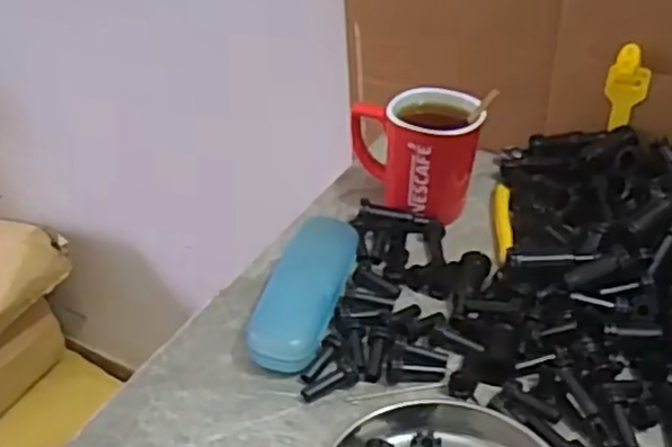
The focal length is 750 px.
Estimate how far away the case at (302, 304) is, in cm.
53.1
